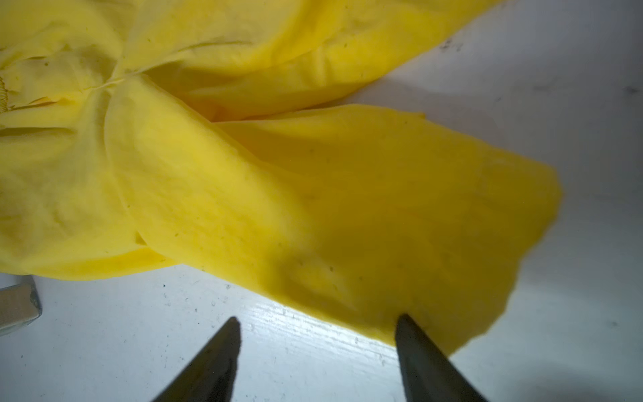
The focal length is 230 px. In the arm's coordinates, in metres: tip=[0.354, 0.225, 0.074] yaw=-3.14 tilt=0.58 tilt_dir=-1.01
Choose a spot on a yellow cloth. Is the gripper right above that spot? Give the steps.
Yellow cloth: pixel (177, 193)
Where the gripper would land: (319, 324)
Gap right in the image ≈ -0.078 m
Gap up in the image ≈ 0.052 m
Image right, in the arm's axes = (cos(yaw), sin(yaw)) = (cos(-3.14), sin(-3.14)) = (-1.000, -0.002)
Image up, in the arm's axes = (-sin(yaw), cos(yaw)) = (0.002, -1.000)
Move = gap right × image right + gap up × image up = -0.078 × (-1.000, -0.002) + 0.052 × (0.002, -1.000) = (0.078, -0.052) m
Goal = tip + move = (0.354, 0.225) + (0.078, -0.052) = (0.432, 0.173) m
Distance to move = √(0.078² + (-0.052)²) = 0.094 m
Lined up (within 0.02 m)? 0.094 ≥ 0.02, so no
